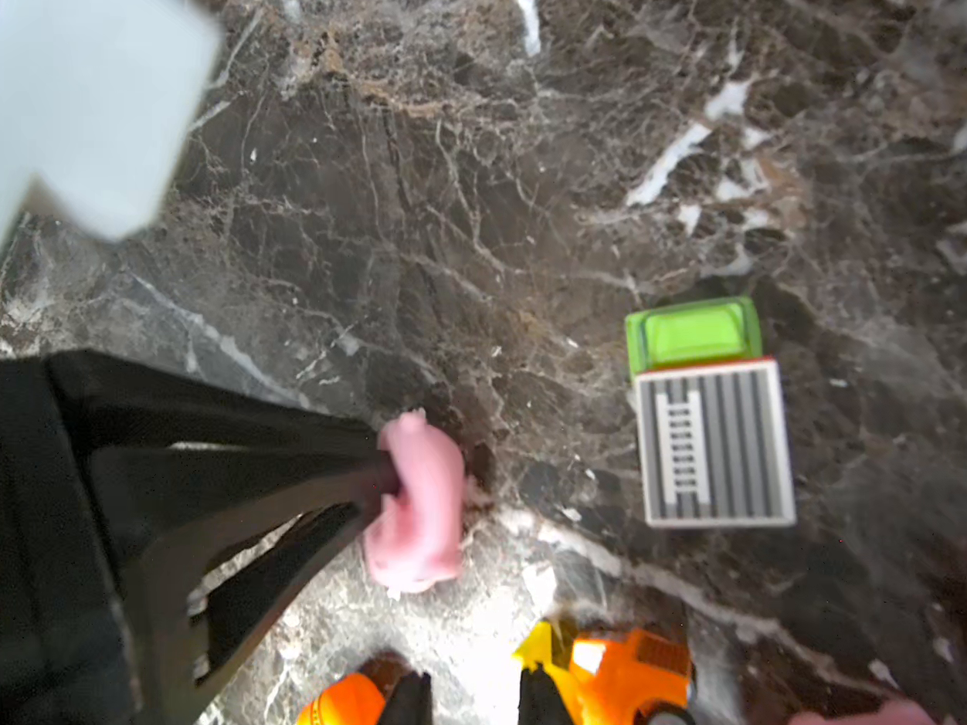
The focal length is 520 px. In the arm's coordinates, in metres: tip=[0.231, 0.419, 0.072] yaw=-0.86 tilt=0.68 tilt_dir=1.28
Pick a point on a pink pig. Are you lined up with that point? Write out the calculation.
Pink pig: at (414, 553)
Going straight down, the gripper lands at: (548, 604)
Offset right in the image: about -0.031 m
Offset up in the image: about 0.015 m
Image right, in the arm's axes = (cos(yaw), sin(yaw)) = (cos(-0.86), sin(-0.86)) = (0.652, -0.758)
Image up, in the arm's axes = (-sin(yaw), cos(yaw)) = (0.758, 0.652)
Move = offset right * image right + offset up * image up = -0.031 * (0.652, -0.758) + 0.015 * (0.758, 0.652) = (-0.009, 0.033) m
Goal = tip + move = (0.231, 0.419) + (-0.009, 0.033) = (0.222, 0.452) m
Length of the move = sqrt((-0.009)^2 + 0.033^2) = 0.034 m
Lined up (within 0.02 m)? 0.034 >= 0.02, so no
